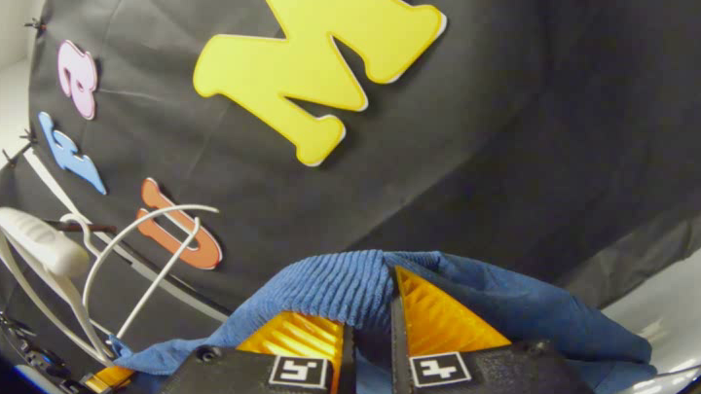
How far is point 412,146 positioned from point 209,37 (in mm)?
377

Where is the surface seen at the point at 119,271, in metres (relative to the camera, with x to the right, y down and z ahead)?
(-0.718, 0.303, 0.757)

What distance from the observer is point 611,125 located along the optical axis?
0.388 m

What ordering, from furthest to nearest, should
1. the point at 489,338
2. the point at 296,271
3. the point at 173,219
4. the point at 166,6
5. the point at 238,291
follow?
the point at 238,291 → the point at 173,219 → the point at 166,6 → the point at 296,271 → the point at 489,338

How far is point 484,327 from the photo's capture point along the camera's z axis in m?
0.095

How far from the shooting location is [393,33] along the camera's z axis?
13.59 inches

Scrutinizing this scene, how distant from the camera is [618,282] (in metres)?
0.614

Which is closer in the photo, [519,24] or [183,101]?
[519,24]

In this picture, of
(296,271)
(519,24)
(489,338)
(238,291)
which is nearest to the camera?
(489,338)

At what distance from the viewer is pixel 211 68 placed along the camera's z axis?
1.384 feet

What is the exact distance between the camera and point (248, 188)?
0.580m

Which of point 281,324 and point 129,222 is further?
point 129,222

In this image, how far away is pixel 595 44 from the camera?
30.0cm

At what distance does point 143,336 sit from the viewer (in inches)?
28.40

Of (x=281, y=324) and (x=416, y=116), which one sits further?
(x=416, y=116)

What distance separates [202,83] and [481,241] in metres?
0.620

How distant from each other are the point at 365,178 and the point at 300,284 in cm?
39.7

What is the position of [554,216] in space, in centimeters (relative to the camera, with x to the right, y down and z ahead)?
(41.2, 6.2, 54.3)

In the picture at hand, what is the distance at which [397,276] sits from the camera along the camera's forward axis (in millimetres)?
138

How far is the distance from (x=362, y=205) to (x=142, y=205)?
0.587m

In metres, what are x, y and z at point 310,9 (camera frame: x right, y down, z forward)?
(-0.058, -0.274, 0.337)

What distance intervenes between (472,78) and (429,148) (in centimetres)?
13.9

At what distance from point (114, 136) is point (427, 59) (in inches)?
27.83
